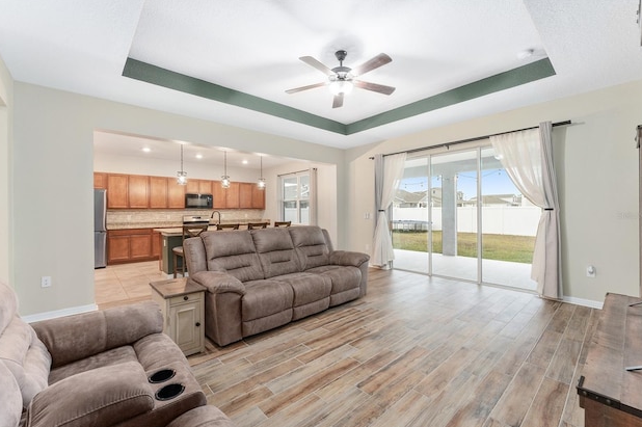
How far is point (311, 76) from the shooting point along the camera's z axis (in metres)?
3.65

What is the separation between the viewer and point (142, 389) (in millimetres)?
1028

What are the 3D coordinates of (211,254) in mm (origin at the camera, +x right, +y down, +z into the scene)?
(-1246, 462, 3177)

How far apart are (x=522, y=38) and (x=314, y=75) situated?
226 cm

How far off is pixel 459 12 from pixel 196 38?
8.19 feet

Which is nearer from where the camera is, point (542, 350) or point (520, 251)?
point (542, 350)

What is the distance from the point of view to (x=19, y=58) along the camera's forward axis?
271 cm

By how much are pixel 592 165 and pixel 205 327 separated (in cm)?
504

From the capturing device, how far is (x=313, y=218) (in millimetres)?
7531

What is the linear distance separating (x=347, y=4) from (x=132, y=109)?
316 centimetres

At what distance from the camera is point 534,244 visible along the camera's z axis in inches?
164

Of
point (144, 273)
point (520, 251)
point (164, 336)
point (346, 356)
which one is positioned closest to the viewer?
point (164, 336)

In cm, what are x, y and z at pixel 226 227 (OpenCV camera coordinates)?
(-195, 28, 580)

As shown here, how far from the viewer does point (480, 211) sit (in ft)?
15.4

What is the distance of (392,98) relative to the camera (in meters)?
4.36

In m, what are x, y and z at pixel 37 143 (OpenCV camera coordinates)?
(-3.27, -0.80, 3.25)

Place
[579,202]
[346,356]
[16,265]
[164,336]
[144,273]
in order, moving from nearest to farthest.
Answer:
[164,336]
[346,356]
[16,265]
[579,202]
[144,273]

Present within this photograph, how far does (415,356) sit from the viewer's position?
2.45m

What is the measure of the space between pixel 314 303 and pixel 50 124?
3.78 meters

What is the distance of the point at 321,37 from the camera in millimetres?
2847

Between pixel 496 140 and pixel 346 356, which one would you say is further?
pixel 496 140

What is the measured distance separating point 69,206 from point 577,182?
6530mm
